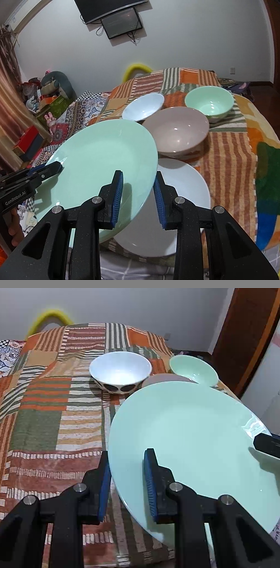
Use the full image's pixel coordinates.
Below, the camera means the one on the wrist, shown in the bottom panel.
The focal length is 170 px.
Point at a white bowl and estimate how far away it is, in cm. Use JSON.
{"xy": [120, 374], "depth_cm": 43.0}
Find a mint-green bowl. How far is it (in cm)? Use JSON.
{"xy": [193, 370], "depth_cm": 47.3}
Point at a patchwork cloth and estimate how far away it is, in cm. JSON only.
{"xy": [41, 432], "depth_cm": 29.2}
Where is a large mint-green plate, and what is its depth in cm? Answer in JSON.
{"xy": [193, 443], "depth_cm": 14.7}
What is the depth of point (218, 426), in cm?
16.3
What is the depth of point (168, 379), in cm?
36.9
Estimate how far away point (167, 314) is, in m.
1.629
